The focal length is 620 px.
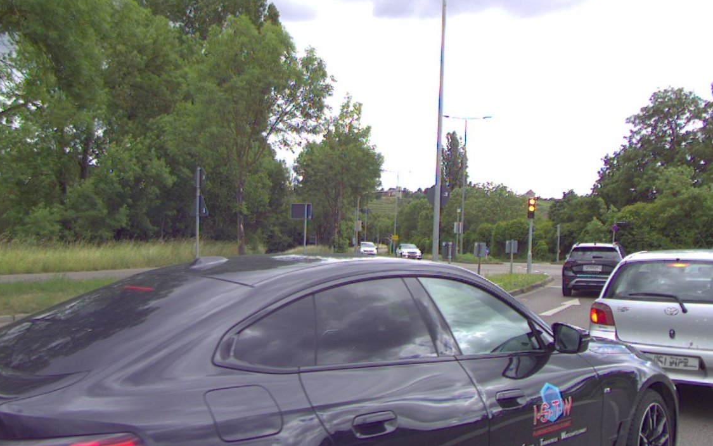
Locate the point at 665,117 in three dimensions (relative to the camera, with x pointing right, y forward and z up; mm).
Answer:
(25146, 55914, 8336)

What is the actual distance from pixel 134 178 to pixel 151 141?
2.87 meters

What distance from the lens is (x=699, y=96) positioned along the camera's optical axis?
5240 centimetres

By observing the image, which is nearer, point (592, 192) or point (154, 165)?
point (154, 165)

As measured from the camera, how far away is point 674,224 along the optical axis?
46189mm

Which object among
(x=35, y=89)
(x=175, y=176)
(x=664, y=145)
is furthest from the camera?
(x=664, y=145)

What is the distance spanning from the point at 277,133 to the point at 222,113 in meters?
4.34

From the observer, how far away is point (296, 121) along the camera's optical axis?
24245mm

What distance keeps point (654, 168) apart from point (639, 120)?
38.5ft

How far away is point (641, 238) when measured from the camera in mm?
46966

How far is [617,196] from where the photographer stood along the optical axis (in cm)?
5744

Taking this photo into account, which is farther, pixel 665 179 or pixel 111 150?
pixel 665 179

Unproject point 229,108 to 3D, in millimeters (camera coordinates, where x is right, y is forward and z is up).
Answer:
(-4888, 23476, 4185)

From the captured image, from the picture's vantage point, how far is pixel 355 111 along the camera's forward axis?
35185 millimetres

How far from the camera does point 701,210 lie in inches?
1776

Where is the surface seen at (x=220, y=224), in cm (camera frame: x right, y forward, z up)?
(-1069, 4775, -11)

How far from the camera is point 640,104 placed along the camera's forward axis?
55.2 metres

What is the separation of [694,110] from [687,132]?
2.85m

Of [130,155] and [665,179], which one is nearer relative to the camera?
[130,155]

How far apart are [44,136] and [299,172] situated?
17.4m

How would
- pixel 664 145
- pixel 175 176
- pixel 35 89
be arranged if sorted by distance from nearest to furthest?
pixel 35 89 < pixel 175 176 < pixel 664 145

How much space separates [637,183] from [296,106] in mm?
39731

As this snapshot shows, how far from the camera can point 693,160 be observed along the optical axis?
2210 inches
